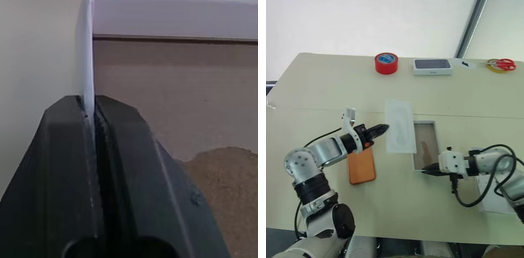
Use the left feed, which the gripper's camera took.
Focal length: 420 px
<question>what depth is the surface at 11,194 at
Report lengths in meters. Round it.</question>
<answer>0.06 m</answer>
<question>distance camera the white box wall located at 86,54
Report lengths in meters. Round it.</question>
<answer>0.10 m</answer>
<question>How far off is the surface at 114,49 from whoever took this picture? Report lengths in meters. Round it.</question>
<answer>0.12 m</answer>
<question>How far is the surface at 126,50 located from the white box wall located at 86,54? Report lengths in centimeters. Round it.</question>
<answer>2 cm</answer>
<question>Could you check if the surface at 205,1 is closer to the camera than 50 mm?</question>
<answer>no</answer>
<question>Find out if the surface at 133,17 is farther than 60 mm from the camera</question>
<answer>yes</answer>
